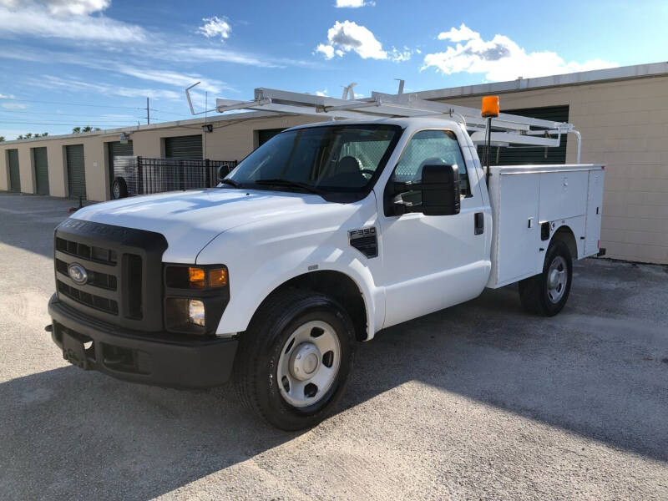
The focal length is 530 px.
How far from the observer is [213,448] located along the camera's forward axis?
10.6 feet

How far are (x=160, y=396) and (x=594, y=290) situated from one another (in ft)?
20.3

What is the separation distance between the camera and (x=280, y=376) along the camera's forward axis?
10.9ft

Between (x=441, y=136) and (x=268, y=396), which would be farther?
(x=441, y=136)

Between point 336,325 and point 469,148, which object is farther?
point 469,148

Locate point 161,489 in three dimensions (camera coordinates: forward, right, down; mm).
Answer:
(2826, -916, 1271)

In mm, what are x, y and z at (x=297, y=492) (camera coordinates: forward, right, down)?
(2824, -193, 1284)

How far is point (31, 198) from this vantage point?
29781 mm

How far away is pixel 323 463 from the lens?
3100 millimetres

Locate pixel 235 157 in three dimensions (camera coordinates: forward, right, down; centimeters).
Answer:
(1891, -349, -331)

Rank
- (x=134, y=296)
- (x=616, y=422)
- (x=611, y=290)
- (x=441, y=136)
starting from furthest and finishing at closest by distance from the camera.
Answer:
(x=611, y=290)
(x=441, y=136)
(x=616, y=422)
(x=134, y=296)

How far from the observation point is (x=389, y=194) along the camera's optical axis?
12.7 feet

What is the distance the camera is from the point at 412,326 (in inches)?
226

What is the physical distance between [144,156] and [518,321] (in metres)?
21.3

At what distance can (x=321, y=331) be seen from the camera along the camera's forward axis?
3541 mm

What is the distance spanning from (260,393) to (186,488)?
626mm

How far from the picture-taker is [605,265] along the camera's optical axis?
31.9 feet

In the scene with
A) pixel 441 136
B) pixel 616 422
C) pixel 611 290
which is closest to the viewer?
pixel 616 422

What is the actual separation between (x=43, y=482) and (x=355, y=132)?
3198 millimetres

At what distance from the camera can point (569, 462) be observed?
312cm

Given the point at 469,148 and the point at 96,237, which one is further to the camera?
the point at 469,148

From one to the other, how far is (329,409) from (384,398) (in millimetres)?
546

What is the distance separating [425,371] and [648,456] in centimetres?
173
